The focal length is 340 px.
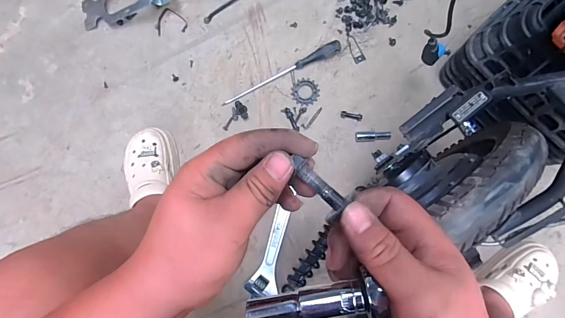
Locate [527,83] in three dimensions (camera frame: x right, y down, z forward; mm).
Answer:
(354, -109, 496)

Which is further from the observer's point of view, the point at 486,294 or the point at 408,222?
the point at 486,294

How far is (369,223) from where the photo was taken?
20.0cm

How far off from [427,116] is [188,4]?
0.64 meters

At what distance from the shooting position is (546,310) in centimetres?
73.3

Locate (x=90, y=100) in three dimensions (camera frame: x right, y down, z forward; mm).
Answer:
(-478, -145, 855)

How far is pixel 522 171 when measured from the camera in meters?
0.40

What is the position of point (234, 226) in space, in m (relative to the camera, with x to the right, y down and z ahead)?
(-0.028, 0.039, 0.201)

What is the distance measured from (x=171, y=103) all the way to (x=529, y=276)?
85.6 centimetres

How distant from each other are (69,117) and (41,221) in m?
0.26

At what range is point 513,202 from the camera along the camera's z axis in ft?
1.29

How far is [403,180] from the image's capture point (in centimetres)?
53.9

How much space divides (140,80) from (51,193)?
1.127ft

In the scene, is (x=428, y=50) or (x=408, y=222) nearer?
(x=408, y=222)

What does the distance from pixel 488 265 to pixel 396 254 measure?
68.2 centimetres

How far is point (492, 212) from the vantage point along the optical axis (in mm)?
390

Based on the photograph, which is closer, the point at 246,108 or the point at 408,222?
the point at 408,222

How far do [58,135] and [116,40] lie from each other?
0.28 meters

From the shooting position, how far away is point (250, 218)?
206 mm

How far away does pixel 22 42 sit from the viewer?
88.3 cm

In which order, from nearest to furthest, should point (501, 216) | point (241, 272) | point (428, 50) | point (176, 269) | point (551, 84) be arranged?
1. point (176, 269)
2. point (501, 216)
3. point (551, 84)
4. point (428, 50)
5. point (241, 272)

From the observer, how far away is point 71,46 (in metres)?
0.87

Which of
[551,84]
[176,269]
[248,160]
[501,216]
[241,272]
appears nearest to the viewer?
[176,269]
